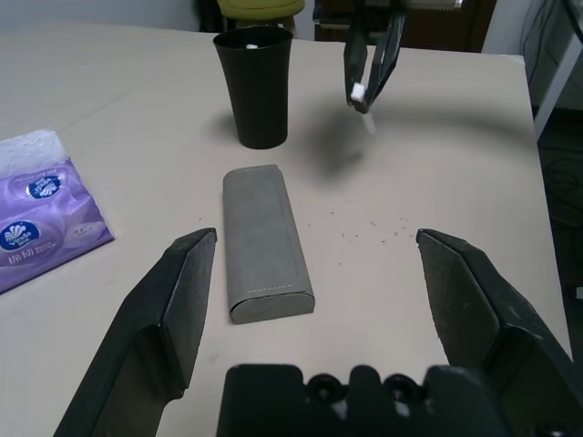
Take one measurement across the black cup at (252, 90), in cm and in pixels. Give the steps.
True size ≈ 13.1 cm
Opposite edges: (252, 26), (252, 148)
Size in the image = 148 - 26 = 122 px
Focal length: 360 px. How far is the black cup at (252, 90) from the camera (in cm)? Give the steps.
Distance = focal length × true size / size in the image = 360 × 13.1 / 122 = 38.7 cm
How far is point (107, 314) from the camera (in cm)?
25.6
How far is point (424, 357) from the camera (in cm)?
22.1
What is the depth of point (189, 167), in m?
0.393
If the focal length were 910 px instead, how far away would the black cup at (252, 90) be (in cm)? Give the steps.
Distance = focal length × true size / size in the image = 910 × 13.1 / 122 = 97.7 cm
